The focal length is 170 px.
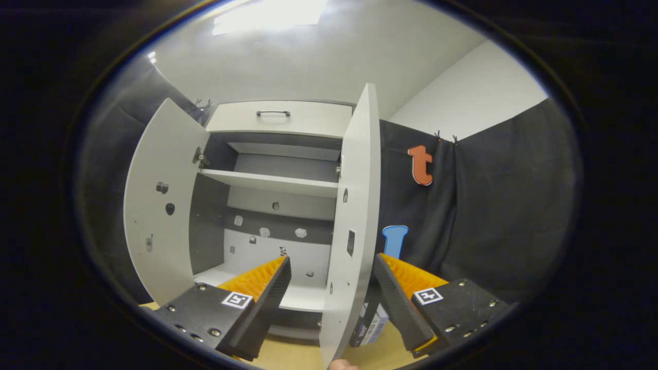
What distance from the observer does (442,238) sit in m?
0.764

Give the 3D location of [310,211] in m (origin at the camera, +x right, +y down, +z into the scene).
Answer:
(-0.091, 0.123, 0.771)

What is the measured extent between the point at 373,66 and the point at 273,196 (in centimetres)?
177.5

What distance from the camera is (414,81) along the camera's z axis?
4.414 ft

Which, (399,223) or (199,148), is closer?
(199,148)

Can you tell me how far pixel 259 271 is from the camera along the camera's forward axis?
110 mm

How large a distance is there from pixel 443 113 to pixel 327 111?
125.4 centimetres

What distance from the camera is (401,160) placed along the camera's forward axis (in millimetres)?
872

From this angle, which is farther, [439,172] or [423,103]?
[423,103]

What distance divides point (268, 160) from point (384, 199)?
2.056ft

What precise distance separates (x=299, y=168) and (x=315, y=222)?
0.299 metres

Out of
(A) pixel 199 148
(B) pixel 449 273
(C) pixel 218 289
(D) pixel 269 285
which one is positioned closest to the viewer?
(C) pixel 218 289

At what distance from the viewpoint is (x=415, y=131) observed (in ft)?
3.089

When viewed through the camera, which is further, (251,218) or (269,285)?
(251,218)

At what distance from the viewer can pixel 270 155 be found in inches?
28.96

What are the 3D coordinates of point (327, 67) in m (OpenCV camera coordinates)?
(-0.026, -1.518, 1.360)

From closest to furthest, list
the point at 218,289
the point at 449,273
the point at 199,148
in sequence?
1. the point at 218,289
2. the point at 199,148
3. the point at 449,273

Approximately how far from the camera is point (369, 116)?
0.729 feet

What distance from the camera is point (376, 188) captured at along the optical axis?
0.197 metres

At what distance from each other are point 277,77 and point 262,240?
1982mm

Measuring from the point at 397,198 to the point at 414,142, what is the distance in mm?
430

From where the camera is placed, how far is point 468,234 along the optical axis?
25.49 inches

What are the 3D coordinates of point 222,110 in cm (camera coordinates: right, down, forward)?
(-41.4, -34.3, 47.3)
